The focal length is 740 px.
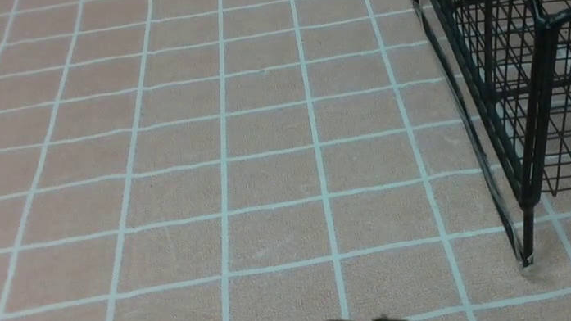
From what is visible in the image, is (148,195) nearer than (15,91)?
Yes

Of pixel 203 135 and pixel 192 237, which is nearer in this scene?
pixel 192 237

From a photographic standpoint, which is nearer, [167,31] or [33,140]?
[33,140]

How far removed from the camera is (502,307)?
10.97 inches

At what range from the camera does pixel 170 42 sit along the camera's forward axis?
1.548 ft

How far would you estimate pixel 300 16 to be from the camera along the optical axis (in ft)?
1.554

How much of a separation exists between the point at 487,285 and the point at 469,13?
0.505 ft

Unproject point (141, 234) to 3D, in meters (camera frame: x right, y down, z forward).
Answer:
(-0.065, 0.034, 0.342)

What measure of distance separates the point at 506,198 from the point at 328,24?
7.36 inches

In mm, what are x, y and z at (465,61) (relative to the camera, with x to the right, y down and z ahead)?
(85, -47, 344)

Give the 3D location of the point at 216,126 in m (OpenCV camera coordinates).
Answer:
(-0.036, -0.018, 0.398)

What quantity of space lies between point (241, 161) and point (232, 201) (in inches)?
1.16

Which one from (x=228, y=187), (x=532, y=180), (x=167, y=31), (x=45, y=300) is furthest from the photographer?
(x=167, y=31)

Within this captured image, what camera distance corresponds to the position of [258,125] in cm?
39.3

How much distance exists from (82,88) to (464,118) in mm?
222

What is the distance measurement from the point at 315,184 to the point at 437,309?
0.307ft

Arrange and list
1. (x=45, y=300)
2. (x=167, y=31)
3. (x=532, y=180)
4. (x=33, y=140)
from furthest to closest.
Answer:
(x=167, y=31)
(x=33, y=140)
(x=45, y=300)
(x=532, y=180)

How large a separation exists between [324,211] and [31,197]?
0.482 ft

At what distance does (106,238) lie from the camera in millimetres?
344

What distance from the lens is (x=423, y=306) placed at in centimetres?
28.5

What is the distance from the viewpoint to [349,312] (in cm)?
28.9

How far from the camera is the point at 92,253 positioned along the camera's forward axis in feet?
1.107

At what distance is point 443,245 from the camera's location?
307mm
